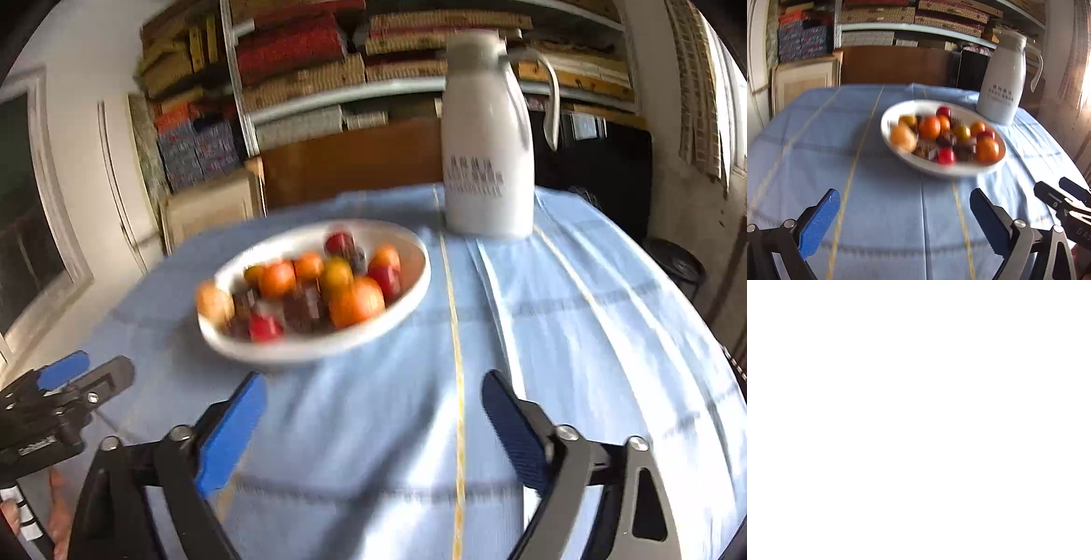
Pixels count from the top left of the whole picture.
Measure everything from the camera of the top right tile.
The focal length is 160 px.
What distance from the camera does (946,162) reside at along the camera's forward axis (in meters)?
0.243

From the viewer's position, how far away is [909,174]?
0.245 metres

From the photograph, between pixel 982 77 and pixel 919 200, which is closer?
pixel 919 200

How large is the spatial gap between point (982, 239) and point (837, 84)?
117.0 centimetres

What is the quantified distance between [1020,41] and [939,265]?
0.548 meters

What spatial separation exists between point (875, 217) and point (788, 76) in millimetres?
1302

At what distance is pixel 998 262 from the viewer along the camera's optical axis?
0.449ft

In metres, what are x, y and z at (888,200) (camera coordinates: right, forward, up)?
(-0.040, 0.201, -0.081)

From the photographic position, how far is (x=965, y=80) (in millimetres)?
1118

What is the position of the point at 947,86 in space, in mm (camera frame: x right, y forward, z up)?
(231, 1193, 422)

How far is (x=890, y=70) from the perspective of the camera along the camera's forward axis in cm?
106.9

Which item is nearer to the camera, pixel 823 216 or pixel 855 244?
pixel 823 216

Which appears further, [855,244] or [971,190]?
[971,190]

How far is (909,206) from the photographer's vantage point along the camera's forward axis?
0.650 ft

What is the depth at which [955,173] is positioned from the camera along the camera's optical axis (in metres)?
0.211

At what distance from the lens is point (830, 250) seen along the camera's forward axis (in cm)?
12.5

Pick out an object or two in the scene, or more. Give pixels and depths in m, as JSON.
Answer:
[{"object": "white plate", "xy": [948, 171], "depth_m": 0.211}, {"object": "wooden cabinet", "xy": [897, 65], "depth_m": 1.061}, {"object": "tall white thermos jug", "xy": [1002, 89], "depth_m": 0.408}]

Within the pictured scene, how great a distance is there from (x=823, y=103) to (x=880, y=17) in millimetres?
866
